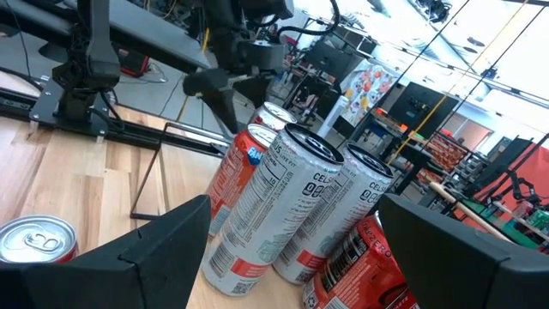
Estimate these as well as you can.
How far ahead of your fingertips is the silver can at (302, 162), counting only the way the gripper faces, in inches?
Around 3.4 inches.
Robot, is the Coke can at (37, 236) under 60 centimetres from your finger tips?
Yes.
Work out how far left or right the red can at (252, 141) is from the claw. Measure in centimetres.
2.9 centimetres to the left.
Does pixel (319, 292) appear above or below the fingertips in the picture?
Below.
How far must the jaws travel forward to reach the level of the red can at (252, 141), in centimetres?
Around 15.2 centimetres.
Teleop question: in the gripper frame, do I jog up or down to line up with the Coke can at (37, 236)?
Down.
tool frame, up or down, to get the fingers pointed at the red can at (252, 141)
Down.
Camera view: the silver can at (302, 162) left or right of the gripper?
Right.
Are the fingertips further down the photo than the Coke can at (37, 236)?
No.
